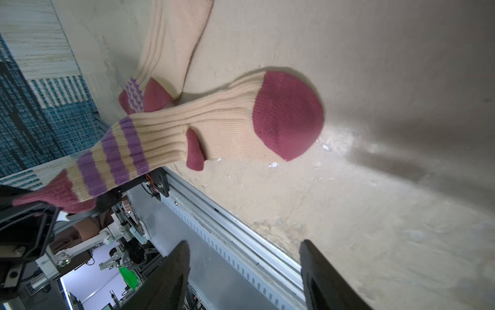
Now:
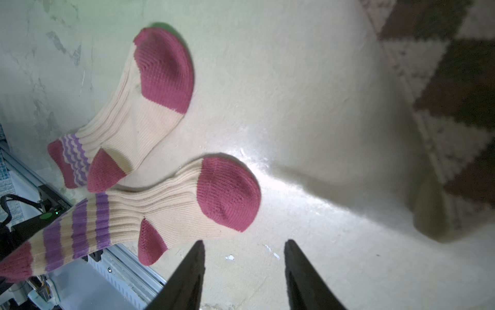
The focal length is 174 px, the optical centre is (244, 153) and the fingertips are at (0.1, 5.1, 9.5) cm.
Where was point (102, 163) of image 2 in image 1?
[152, 88]
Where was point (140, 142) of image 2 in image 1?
[178, 51]
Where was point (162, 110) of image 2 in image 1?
[191, 1]
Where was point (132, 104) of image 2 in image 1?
[166, 13]
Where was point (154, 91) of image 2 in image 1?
out of view
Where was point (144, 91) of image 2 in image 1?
out of view
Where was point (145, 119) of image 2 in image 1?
[178, 21]
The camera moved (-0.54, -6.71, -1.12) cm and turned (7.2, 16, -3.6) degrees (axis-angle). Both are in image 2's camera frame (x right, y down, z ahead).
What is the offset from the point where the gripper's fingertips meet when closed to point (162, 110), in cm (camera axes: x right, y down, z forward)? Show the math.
Same point in image 1: (191, 1)
Lens distortion: small
Without the rotation = (191, 1) rotated by (-7.2, -16, 3.6) degrees = (150, 16)
Parallax in y = 16 - 110 = -94 px
Pixels from centre = 16 - 153 = -137 px
Depth = (focal length * move down - pixels from centre * move ahead) / parallax = (174 * (-6.71) - (-137) * (-1.12)) / (-94) = (-1167.54 - 153.44) / (-94) = -1320.98 / (-94) = 14.1 cm
Right of the camera ~ -6.6 cm
Down from the camera ~ -3.2 cm
Offset = (right, down, depth) - fingertips = (-6.6, -3.2, 14.1) - (0.1, 5.1, 9.5) = (-6.7, -8.3, 4.6) cm
Would closing now pinch that exact spot? no
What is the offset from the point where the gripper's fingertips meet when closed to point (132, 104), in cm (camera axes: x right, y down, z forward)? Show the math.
Same point in image 1: (166, 13)
Lens distortion: small
Without the rotation = (166, 13) rotated by (-7.2, -16, 3.6) degrees = (119, 20)
Parallax in y = 20 - 104 = -84 px
Pixels from centre = 20 - 153 = -133 px
Depth = (focal length * move down - pixels from centre * move ahead) / parallax = (174 * (-6.71) - (-133) * (-1.12)) / (-84) = (-1167.54 - 148.96) / (-84) = -1316.5 / (-84) = 15.7 cm
Right of the camera ~ -10.1 cm
Down from the camera ~ -4.1 cm
Offset = (right, down, depth) - fingertips = (-10.1, -4.1, 15.7) - (0.1, 5.1, 9.5) = (-10.2, -9.2, 6.2) cm
Would closing now pinch that exact spot? no
